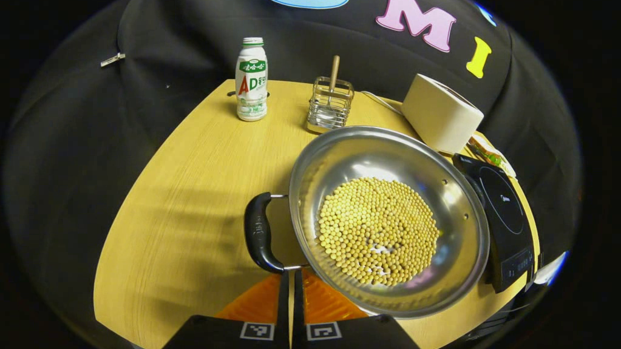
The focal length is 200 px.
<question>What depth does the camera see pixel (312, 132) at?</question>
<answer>Roughly 381 mm.</answer>
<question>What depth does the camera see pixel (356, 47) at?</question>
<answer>Roughly 551 mm.</answer>
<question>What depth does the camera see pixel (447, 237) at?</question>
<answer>Roughly 231 mm.</answer>
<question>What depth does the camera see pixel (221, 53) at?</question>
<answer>Roughly 489 mm.</answer>
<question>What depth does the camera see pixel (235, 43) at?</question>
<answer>Roughly 472 mm.</answer>
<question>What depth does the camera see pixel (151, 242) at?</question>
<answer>Roughly 157 mm.</answer>
